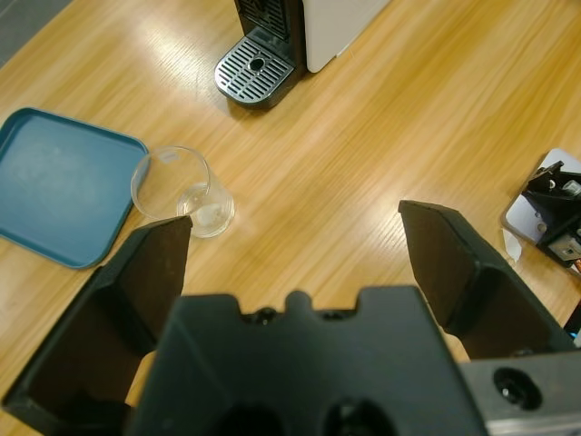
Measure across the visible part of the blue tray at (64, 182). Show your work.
True size ≈ 17.5 cm
Opposite edges: (41, 253), (79, 121)
Size in the image = √((79 - 41)² + (253 - 121)²) = 137 px
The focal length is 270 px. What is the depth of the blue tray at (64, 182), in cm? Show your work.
Depth = focal length · true size / size in the image = 270 · 17.5 / 137 = 34.5 cm
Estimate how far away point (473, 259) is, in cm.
7.4
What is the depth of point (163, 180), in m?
0.284
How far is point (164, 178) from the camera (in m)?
0.284
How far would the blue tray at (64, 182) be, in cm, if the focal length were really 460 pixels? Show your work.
Depth = focal length · true size / size in the image = 460 · 17.5 / 137 = 58.8 cm
